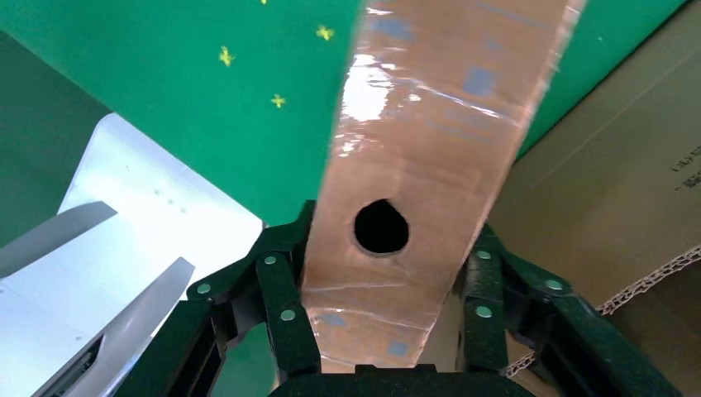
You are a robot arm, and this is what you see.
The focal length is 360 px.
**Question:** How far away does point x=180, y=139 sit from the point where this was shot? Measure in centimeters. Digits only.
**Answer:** 40.1

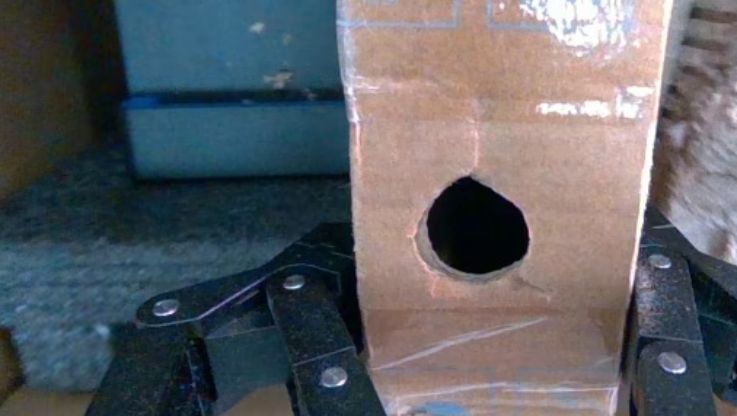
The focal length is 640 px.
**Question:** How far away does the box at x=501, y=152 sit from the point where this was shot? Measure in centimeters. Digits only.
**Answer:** 10.3

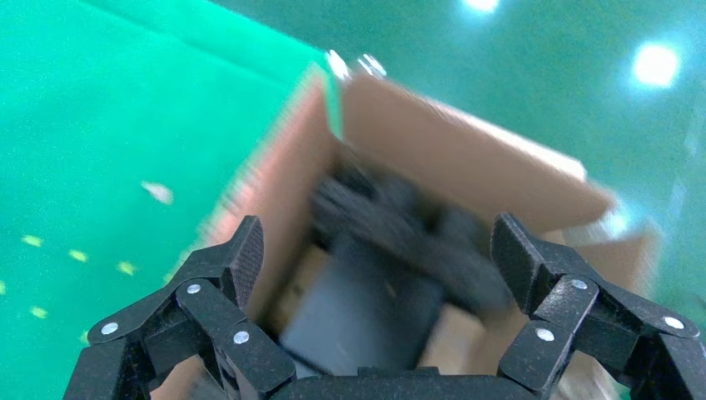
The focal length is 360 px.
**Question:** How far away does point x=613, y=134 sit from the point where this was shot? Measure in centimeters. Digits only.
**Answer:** 49.0

